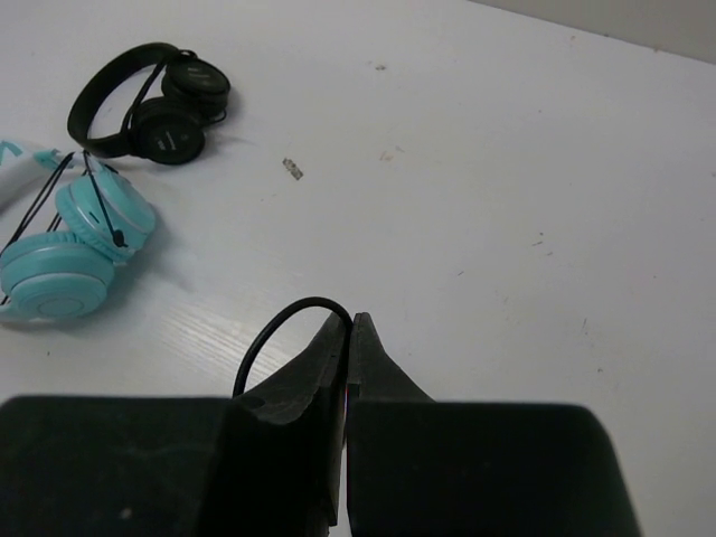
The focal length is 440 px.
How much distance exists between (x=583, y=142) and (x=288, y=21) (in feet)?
1.26

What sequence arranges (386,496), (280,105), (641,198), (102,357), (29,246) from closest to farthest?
(386,496) → (29,246) → (102,357) → (641,198) → (280,105)

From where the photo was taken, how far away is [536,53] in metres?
0.51

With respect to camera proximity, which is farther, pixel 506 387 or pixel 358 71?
pixel 358 71

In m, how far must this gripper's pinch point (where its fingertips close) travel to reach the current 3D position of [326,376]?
0.06

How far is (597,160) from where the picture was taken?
45.1cm

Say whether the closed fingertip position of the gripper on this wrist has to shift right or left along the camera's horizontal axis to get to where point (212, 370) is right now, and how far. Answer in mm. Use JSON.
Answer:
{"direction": "left", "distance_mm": 131}

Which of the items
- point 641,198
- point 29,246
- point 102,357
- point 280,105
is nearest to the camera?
point 29,246

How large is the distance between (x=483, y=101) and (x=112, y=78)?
430 millimetres

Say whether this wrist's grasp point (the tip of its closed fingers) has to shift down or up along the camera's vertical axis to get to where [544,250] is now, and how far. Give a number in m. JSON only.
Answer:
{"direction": "up", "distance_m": 0.034}

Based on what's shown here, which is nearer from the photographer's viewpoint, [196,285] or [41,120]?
[196,285]

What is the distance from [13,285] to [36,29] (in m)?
0.41

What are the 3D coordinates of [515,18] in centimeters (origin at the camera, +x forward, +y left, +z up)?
(53.4, -18.1, 30.3)

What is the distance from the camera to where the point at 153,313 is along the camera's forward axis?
0.41 metres

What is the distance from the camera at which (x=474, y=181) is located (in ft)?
1.47

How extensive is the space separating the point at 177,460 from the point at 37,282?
404 millimetres

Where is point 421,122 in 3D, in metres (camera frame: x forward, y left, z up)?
(0.479, -0.058, 0.156)

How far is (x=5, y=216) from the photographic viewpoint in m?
0.46

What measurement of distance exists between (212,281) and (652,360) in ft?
1.31

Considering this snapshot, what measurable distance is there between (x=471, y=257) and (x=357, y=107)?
0.21m

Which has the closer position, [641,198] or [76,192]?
[76,192]

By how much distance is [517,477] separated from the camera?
0.03 m

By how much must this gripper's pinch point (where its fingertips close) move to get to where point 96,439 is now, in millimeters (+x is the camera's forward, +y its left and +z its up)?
(-118, 14, 6)

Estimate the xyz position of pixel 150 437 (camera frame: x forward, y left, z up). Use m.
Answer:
(0.032, 0.016, -0.013)

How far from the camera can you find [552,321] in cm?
38.9

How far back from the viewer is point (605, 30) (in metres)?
0.51

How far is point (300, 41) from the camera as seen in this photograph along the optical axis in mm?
534
